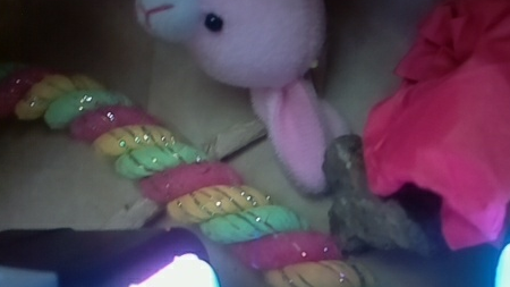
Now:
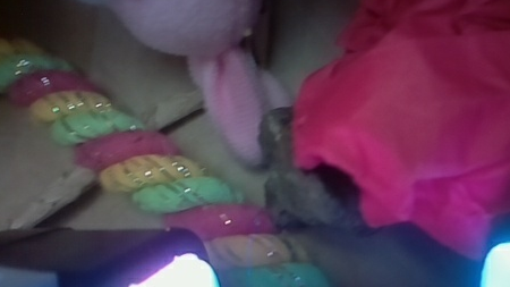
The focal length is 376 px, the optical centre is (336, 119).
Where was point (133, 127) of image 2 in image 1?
[198, 159]
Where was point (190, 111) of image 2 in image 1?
[249, 141]
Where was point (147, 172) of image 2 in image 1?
[218, 203]
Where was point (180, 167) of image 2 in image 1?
[248, 196]
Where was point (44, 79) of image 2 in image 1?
[110, 115]
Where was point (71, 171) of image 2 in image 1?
[133, 203]
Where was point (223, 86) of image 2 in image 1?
[287, 116]
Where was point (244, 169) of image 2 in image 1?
[302, 196]
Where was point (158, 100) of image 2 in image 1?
[216, 132]
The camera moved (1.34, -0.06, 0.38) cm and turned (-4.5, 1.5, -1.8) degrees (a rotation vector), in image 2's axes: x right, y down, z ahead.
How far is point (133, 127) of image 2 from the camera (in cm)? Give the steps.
Match in image 1: (198, 159)
Lens distortion: small
Corrected for the turn = (198, 159) rotated by (4.5, -1.5, 1.8) degrees = (187, 125)
Parallax in x = 187 - 133 = 54 px
Pixels from centre = 187 - 336 = -149 px
Depth = (focal length × move right - pixels from centre × move ahead) / parallax = (376 × 1.34 - (-149) × 0.38) / 54 = (503.84 - (-56.62)) / 54 = 560.46 / 54 = 10.4 cm
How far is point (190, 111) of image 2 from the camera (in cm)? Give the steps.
Match in image 1: (249, 141)
Lens distortion: small
Corrected for the turn = (249, 141) rotated by (4.5, -1.5, 1.8) degrees = (238, 109)
Parallax in x = 238 - 190 = 48 px
Pixels from centre = 238 - 336 = -98 px
Depth = (focal length × move right - pixels from centre × move ahead) / parallax = (376 × 1.34 - (-98) × 0.38) / 48 = (503.84 - (-37.24)) / 48 = 541.08 / 48 = 11.3 cm
